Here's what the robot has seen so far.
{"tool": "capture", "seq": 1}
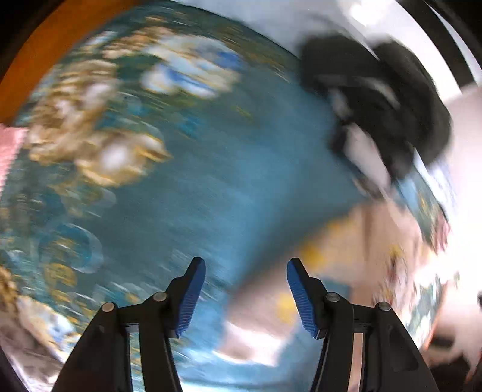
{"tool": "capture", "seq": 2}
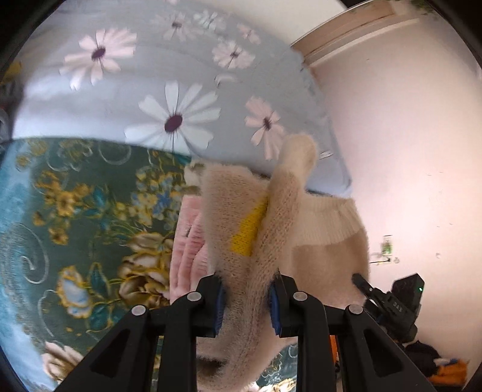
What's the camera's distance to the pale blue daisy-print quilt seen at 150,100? 26.7 cm
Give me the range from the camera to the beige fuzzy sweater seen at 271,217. 11.1 cm
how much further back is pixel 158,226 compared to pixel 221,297 22.1 cm
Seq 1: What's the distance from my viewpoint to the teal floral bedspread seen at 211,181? 21.6 cm
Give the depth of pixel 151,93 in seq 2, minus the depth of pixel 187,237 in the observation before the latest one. 7.0 cm
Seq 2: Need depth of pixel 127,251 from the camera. 26.3 cm
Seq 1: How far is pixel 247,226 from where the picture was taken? 22.2 cm
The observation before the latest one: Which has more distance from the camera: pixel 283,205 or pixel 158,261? pixel 283,205
